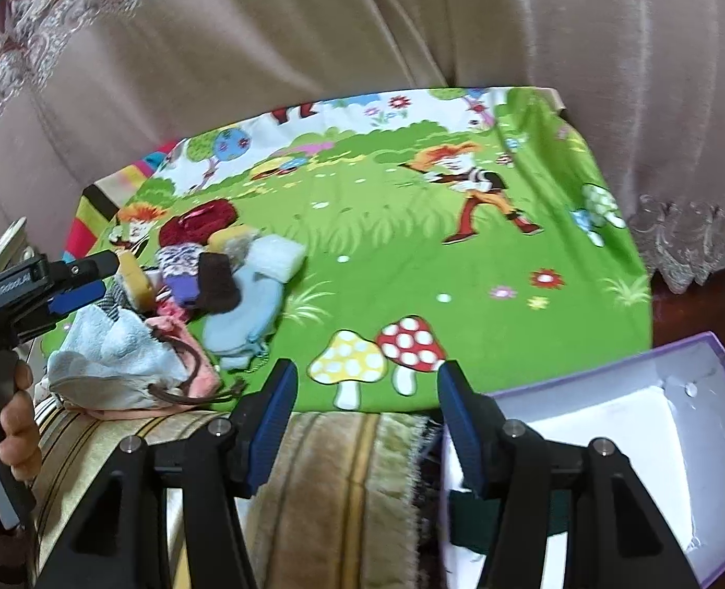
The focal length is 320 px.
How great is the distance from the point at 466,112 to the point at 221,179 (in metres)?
0.522

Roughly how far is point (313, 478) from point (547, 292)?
0.823 feet

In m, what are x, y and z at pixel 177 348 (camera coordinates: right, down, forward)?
(-0.190, 0.057, 0.290)

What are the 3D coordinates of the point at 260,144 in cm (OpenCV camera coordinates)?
(-23.3, -33.7, 64.5)

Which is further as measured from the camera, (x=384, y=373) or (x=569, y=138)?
(x=569, y=138)

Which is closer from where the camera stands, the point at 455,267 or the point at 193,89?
the point at 455,267

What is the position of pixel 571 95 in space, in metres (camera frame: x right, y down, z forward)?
(0.409, -0.386, 0.439)

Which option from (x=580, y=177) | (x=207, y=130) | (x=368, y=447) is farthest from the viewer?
(x=207, y=130)

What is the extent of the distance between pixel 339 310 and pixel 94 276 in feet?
0.707

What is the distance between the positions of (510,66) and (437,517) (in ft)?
2.366

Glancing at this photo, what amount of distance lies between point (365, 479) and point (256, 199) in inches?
17.71

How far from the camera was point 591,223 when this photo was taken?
0.969ft

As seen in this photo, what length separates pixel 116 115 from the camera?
507 millimetres

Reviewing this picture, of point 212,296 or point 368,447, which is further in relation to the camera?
point 212,296

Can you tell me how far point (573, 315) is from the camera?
245 mm

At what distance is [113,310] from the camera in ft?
1.049

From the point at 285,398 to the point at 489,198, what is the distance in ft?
1.193

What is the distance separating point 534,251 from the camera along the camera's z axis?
0.303m

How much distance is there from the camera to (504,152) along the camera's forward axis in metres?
0.444

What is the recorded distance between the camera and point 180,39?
0.411 metres

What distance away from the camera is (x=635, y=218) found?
24.17 inches

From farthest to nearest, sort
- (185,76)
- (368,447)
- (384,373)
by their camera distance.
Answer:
(185,76), (384,373), (368,447)

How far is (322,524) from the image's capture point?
5.44 inches
